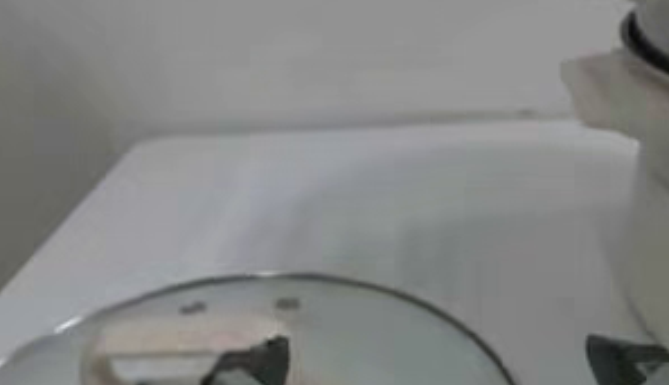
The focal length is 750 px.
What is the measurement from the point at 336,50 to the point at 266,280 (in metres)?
0.283

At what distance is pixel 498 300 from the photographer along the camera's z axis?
0.416 meters

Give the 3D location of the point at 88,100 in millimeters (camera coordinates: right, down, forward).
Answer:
(-230, -87, 720)

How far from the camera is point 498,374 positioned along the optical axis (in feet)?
1.172

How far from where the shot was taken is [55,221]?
30.91 inches

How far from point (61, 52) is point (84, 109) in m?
0.056

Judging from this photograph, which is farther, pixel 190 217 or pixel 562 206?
pixel 190 217

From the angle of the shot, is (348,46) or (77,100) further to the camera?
(77,100)

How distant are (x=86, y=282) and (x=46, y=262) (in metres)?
0.049

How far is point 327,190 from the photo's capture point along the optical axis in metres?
0.572

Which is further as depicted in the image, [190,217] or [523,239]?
[190,217]

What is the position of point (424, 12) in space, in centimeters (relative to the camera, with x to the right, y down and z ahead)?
(8.0, -15.8, 64.5)

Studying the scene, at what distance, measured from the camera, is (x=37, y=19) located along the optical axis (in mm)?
690

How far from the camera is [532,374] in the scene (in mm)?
356

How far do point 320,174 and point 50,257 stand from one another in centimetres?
20.7

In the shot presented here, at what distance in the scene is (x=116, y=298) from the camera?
0.463 meters

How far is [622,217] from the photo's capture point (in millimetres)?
483
